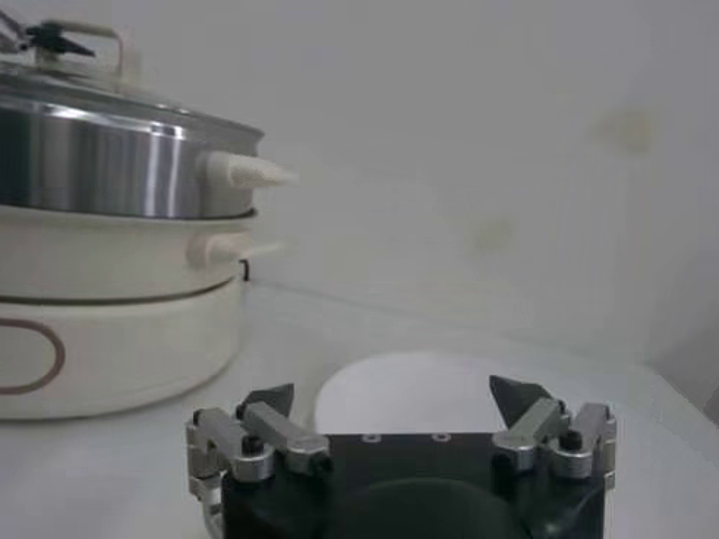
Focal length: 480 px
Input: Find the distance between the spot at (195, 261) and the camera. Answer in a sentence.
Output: The distance between the lens and the spot at (195, 261) is 35.7 cm.
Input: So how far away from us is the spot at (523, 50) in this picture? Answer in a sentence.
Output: The z-distance from the camera to the spot at (523, 50) is 64.8 cm.
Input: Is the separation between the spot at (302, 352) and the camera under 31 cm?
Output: Nope
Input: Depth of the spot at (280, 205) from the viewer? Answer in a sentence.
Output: From the lens, the spot at (280, 205) is about 74.3 cm away.
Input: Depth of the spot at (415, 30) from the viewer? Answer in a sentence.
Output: The spot at (415, 30) sits 67.1 cm from the camera.
